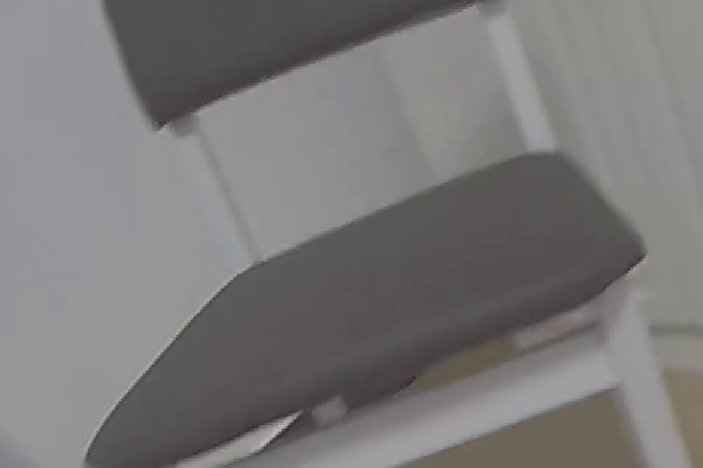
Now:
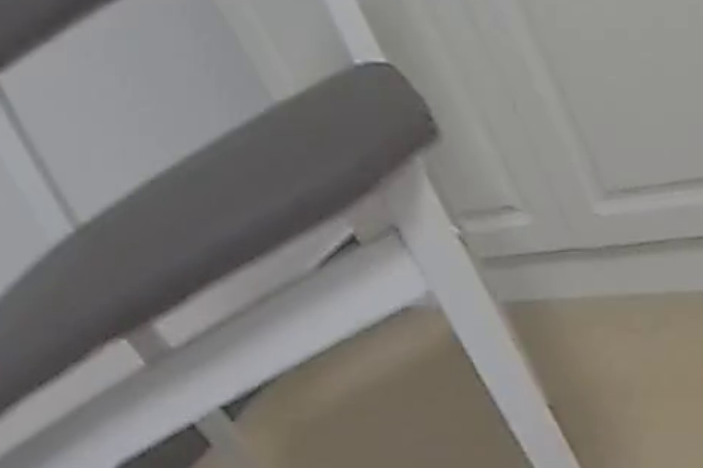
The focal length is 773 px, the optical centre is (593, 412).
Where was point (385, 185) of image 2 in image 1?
[605, 292]
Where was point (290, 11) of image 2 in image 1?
[452, 76]
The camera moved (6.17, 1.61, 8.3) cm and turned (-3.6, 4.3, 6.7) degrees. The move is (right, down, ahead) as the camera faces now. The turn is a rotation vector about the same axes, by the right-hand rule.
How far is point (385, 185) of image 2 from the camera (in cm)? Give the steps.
Match in image 1: (605, 292)
Lens distortion: too large to triangulate
Estimated depth ≈ 36.7 cm
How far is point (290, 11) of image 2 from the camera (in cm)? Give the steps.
Match in image 1: (452, 76)
Lens distortion: too large to triangulate
Estimated depth ≈ 89.8 cm
